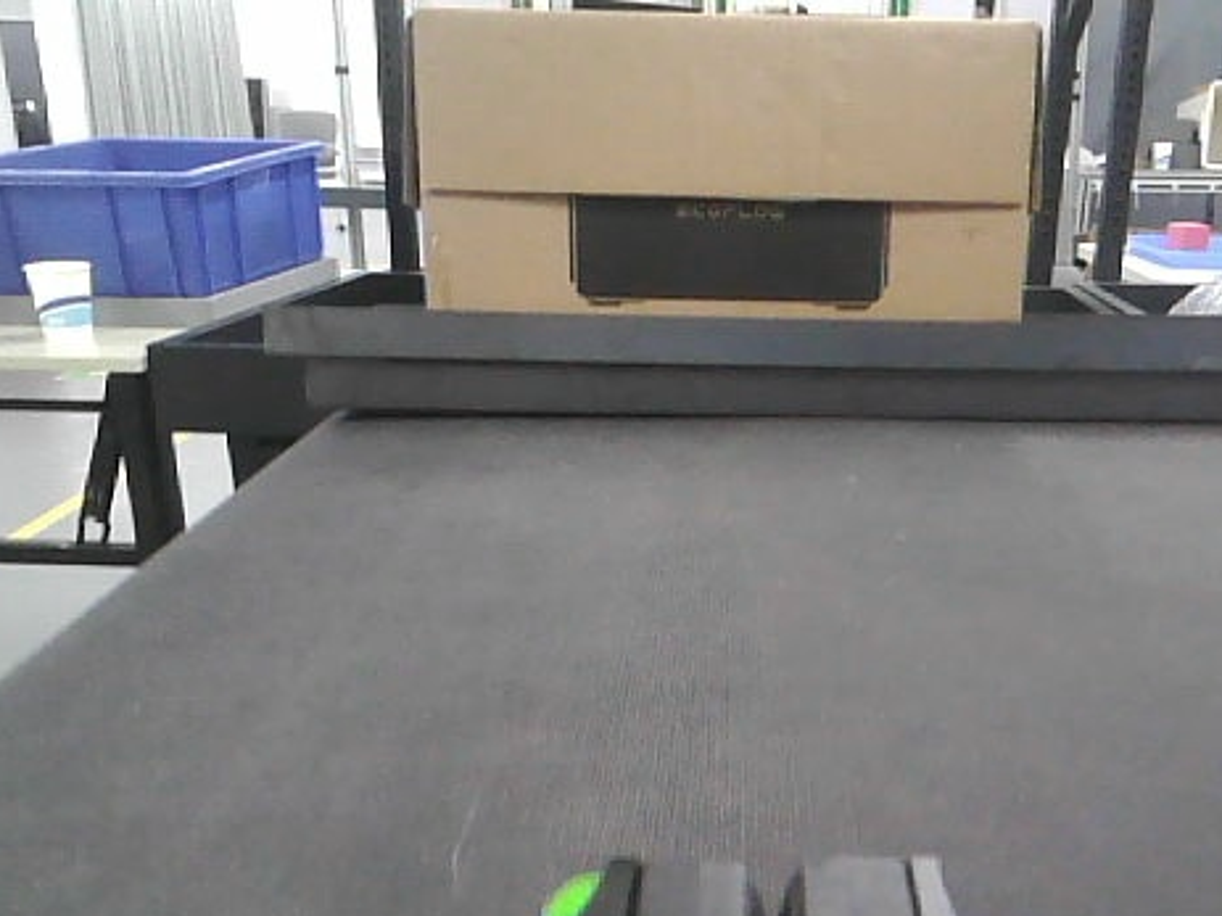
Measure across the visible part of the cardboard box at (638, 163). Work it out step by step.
Physical span: about 44.8 cm
Edges: (417, 158), (1029, 173)
Span in the image = sqrt((1029 - 417)^2 + (173 - 158)^2) = 612 px
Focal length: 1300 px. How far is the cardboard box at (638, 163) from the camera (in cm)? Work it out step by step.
Distance from the camera = focal length * physical span / span in the image = 1300 * 44.8 / 612 = 95.2 cm
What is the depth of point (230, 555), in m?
0.704
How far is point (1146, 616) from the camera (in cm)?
63.2
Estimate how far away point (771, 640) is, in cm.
59.7
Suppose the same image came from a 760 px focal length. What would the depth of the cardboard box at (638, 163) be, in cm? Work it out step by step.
Distance from the camera = focal length * physical span / span in the image = 760 * 44.8 / 612 = 55.6 cm
